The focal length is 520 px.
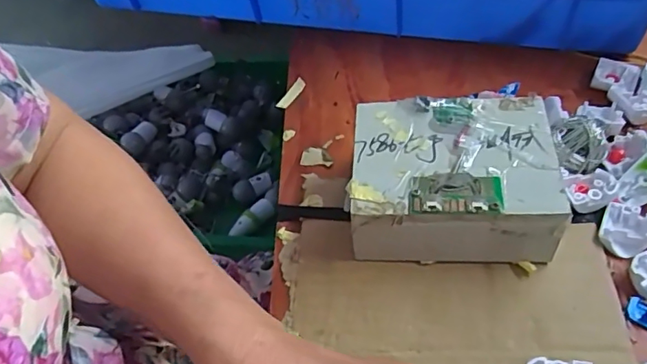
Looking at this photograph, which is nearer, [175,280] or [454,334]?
[175,280]

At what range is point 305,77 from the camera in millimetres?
456

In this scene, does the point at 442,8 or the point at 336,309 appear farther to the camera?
the point at 442,8

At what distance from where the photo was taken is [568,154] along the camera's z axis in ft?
1.176

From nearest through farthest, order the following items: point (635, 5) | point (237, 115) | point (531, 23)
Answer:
point (635, 5)
point (531, 23)
point (237, 115)

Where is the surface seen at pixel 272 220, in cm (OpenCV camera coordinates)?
(-7.4, 5.5, 75.7)

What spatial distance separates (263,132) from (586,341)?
64.5 centimetres

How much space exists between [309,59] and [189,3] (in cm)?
14.0

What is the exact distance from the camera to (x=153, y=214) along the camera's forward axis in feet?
0.965

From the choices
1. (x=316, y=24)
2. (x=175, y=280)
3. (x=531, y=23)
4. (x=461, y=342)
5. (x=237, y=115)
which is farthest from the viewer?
(x=237, y=115)

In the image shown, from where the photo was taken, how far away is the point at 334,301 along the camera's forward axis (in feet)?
1.068

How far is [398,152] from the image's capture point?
1.082ft

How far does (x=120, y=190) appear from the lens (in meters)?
0.300

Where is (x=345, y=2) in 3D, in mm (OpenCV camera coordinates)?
(19, -158, 457)

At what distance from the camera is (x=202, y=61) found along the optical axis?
33.46 inches

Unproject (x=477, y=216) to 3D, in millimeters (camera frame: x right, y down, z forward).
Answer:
(87, 20, 295)

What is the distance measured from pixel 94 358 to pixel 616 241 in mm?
317

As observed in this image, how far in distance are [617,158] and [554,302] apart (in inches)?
5.05

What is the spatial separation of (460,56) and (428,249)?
21.0cm

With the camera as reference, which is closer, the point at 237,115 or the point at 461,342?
the point at 461,342

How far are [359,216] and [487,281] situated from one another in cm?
9.4

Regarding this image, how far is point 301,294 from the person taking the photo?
0.333m

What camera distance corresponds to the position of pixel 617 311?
30.7cm
